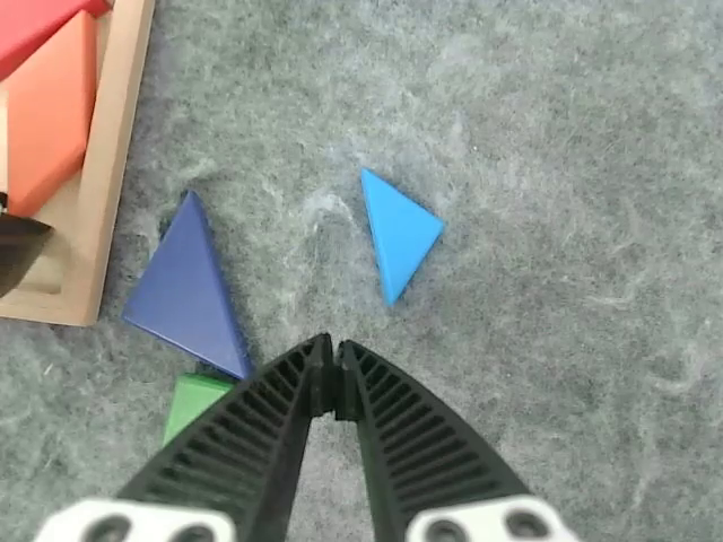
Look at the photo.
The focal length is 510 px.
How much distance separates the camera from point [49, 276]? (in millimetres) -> 171 mm
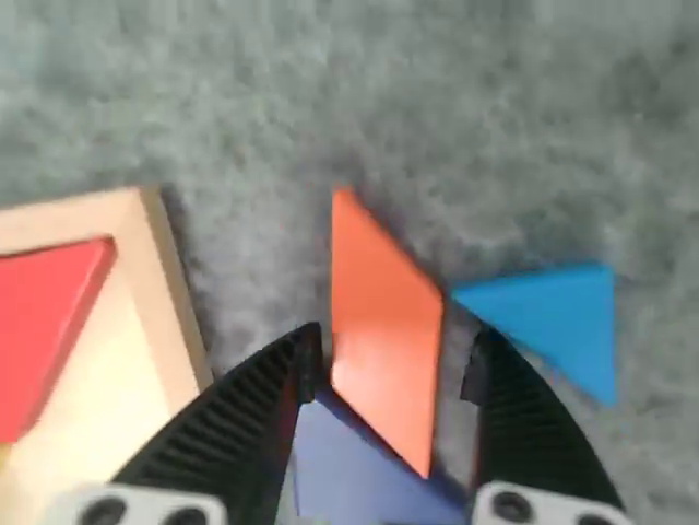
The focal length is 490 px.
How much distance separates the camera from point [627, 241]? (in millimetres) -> 110 mm
